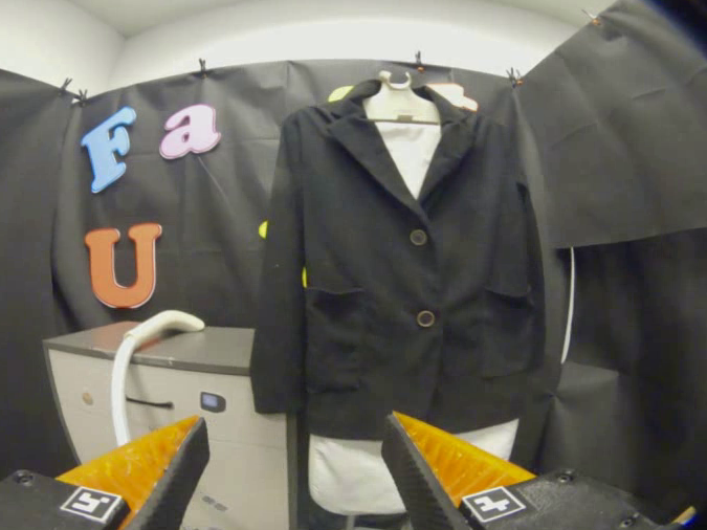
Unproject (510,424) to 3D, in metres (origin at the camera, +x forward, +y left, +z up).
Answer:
(0.467, -0.281, -0.299)

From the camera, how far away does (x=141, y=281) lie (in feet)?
2.853

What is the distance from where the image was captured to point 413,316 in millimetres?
457

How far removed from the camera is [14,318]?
568 millimetres

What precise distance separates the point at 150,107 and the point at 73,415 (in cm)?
107.8

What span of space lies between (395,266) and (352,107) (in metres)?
0.322

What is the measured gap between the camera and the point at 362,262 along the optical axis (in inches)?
18.63

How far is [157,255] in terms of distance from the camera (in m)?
0.880

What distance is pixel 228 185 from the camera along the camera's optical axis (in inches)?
36.05

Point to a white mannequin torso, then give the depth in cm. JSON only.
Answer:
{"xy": [354, 472], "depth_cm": 42.3}

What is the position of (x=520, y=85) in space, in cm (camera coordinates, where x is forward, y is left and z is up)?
(99.1, -67.4, 79.5)

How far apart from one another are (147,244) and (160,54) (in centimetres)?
95.9

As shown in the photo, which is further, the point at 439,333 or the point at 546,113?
the point at 546,113

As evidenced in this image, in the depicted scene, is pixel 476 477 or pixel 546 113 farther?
pixel 546 113

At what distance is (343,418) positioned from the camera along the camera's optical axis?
43.9 centimetres

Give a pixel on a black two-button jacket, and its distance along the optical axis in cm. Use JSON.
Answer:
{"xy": [402, 264], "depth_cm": 47.4}

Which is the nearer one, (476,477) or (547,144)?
(476,477)

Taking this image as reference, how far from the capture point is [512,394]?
1.528 feet

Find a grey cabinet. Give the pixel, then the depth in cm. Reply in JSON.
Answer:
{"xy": [210, 400], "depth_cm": 46.4}

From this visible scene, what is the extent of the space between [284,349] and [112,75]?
1.458 m
